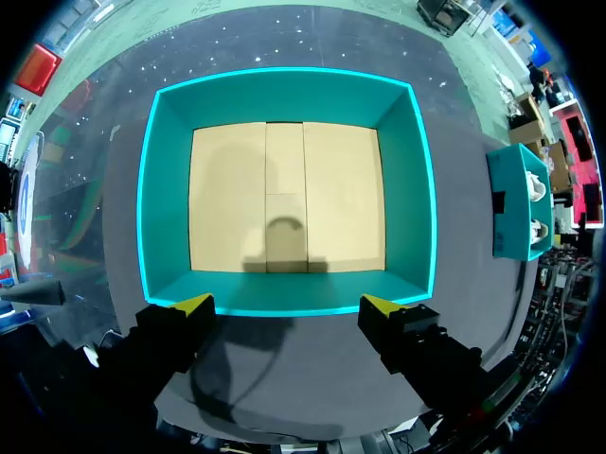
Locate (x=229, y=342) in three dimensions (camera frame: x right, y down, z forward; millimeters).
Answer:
(-132, 235, 338)

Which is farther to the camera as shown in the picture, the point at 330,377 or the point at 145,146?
the point at 330,377

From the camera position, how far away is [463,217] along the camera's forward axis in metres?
0.351

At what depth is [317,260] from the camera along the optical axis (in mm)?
336

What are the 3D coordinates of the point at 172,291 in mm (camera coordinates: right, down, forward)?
(-167, 89, 225)

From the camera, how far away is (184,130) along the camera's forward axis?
288mm

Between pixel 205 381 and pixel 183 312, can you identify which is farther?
pixel 205 381

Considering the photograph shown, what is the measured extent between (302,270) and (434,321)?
11.08 inches

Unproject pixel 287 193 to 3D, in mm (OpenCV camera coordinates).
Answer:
(-14, -55, 334)

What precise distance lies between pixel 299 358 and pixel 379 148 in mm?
445

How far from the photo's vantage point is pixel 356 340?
34.6 cm

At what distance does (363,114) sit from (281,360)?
49.2 centimetres

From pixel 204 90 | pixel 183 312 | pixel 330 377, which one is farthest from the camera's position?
pixel 330 377

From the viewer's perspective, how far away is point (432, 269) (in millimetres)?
207

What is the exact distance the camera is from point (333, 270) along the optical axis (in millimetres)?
337

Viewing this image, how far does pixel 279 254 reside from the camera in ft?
1.099

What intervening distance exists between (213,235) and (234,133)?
0.614 ft

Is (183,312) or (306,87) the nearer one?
(183,312)

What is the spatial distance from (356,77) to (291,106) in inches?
4.66

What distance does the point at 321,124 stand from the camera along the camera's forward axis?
0.332 m

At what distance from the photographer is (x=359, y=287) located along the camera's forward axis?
26.0 cm

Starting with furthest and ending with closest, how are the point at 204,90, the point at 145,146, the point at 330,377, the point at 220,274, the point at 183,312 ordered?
1. the point at 330,377
2. the point at 220,274
3. the point at 204,90
4. the point at 145,146
5. the point at 183,312

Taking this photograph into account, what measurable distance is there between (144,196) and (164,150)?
8.4cm
